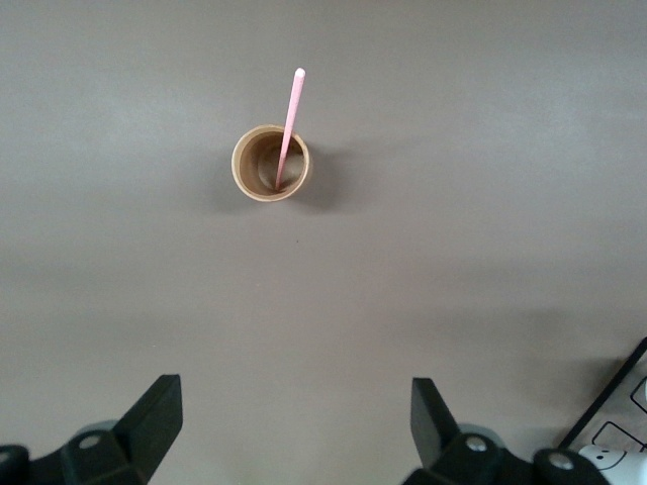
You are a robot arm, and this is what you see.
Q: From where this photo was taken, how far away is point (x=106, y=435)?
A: 11 cm
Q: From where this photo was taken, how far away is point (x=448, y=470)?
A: 9 cm
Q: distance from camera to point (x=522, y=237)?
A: 55 cm
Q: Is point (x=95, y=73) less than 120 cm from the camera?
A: yes
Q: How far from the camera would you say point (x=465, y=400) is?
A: 59 cm
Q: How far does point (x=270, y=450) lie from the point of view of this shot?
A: 61 cm
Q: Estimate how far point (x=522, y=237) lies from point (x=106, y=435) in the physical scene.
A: 56 cm
